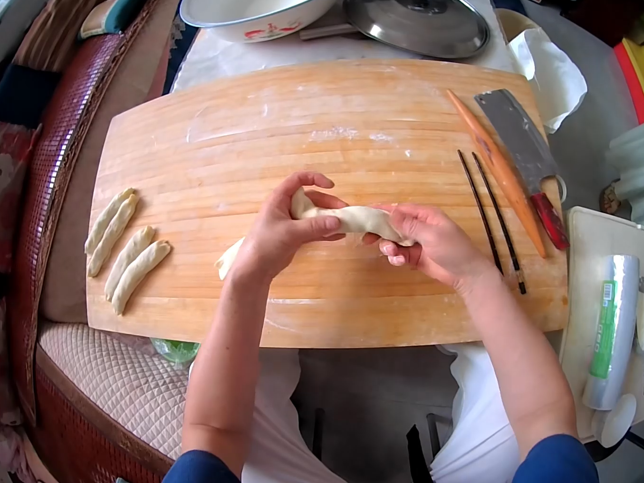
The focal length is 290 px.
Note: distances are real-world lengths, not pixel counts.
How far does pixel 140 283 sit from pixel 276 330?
278 mm

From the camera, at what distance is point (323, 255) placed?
1.377 feet

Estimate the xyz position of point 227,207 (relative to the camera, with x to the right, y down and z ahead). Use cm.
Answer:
(-15.2, -5.6, 45.1)

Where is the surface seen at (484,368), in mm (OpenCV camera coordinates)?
(250, 196, 373)

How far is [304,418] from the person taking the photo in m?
0.782

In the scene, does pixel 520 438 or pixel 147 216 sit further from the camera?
pixel 147 216

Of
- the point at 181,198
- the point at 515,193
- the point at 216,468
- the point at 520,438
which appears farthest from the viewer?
the point at 181,198

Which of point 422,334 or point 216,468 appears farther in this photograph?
point 422,334

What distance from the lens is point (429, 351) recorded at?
80.1 cm

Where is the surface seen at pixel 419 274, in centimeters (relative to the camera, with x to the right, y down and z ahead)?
(13.9, 4.6, 40.3)

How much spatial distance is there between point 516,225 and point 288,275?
363 millimetres

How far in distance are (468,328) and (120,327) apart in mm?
625

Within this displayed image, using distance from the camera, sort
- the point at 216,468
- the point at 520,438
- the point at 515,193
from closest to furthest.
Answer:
the point at 216,468, the point at 520,438, the point at 515,193

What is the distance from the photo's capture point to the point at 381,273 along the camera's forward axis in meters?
0.409

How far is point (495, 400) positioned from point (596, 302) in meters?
0.324

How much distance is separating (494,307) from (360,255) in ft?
0.650

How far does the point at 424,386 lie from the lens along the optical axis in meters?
0.799

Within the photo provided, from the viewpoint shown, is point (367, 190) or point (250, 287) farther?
point (367, 190)

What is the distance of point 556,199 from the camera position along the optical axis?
378 millimetres

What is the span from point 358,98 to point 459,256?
1.046 feet

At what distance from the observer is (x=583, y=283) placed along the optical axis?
0.384 meters

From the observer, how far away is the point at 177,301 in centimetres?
44.0

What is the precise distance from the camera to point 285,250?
31.4 centimetres
